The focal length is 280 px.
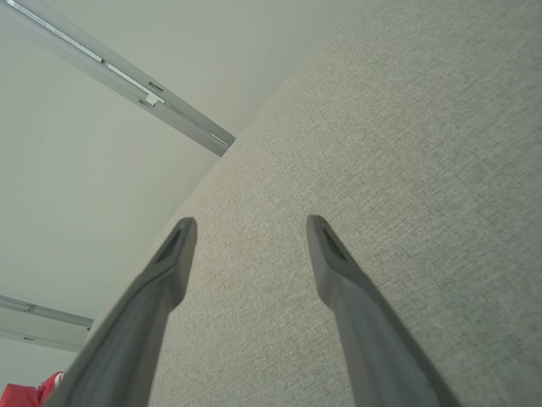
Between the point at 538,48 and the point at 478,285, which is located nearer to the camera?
the point at 478,285

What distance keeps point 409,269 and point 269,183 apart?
0.155 metres

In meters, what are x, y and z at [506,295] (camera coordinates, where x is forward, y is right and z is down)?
(0.124, 0.099, 0.039)

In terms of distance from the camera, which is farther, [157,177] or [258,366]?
[157,177]

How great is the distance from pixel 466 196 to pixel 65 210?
38.35 inches

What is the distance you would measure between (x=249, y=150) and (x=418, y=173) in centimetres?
22.2

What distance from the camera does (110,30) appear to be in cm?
56.5

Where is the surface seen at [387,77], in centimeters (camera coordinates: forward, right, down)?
(22.9, 9.2, -10.0)

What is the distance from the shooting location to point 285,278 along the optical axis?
0.210 meters

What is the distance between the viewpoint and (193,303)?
11.19 inches

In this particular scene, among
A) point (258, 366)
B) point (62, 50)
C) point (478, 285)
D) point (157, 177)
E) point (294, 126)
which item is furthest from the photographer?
point (157, 177)

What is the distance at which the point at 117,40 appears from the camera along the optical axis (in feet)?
1.900

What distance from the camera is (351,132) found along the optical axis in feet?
0.750

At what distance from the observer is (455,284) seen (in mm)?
138

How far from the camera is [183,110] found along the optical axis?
70.3 centimetres

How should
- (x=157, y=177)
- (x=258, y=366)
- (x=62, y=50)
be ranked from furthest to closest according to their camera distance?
(x=157, y=177) > (x=62, y=50) > (x=258, y=366)

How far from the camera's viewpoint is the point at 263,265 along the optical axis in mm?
234

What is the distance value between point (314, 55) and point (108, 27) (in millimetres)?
492

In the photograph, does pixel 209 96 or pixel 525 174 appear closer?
pixel 525 174

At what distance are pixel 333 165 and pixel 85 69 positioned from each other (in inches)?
25.78

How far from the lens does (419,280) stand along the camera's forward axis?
5.87 inches

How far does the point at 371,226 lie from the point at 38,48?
76.0cm

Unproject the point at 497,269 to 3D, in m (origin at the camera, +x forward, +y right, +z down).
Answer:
(0.130, 0.099, 0.029)
